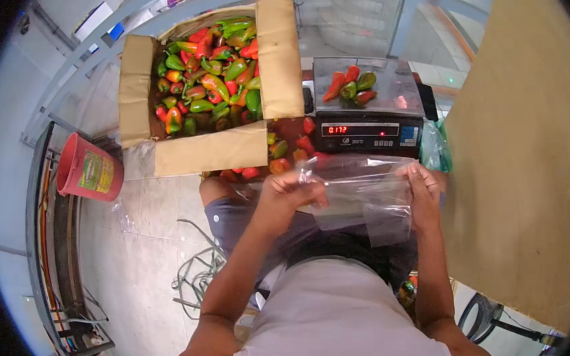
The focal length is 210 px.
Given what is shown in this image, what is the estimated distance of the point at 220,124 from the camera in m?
0.472

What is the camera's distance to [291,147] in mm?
624

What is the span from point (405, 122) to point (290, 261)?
0.515 m

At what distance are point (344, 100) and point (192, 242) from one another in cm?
108.8

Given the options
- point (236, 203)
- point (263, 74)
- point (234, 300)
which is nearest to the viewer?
point (234, 300)

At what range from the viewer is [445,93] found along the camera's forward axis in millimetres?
977

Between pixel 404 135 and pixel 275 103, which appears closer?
pixel 275 103

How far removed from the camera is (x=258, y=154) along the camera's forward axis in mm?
397

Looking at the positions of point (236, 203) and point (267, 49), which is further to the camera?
point (236, 203)

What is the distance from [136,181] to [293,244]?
146.0 cm

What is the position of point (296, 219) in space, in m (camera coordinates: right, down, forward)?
(0.026, 0.090, 0.447)

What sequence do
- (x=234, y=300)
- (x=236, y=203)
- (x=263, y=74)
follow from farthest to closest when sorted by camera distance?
(x=236, y=203) → (x=263, y=74) → (x=234, y=300)

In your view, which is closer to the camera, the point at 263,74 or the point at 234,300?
the point at 234,300

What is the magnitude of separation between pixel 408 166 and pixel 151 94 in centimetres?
64.2

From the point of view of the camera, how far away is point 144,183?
1289mm

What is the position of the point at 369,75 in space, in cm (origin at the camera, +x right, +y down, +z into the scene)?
(24.2, -29.9, 51.3)

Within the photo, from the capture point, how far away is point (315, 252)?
44.6 cm

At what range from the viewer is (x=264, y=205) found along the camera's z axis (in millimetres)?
307

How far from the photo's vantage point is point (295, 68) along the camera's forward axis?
35.7 centimetres

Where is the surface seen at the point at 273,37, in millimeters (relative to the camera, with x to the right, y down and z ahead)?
(-27, -282, 347)

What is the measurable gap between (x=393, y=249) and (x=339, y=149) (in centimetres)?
32.7

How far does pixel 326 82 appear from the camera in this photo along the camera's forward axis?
1.872 feet

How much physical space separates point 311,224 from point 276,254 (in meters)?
0.115
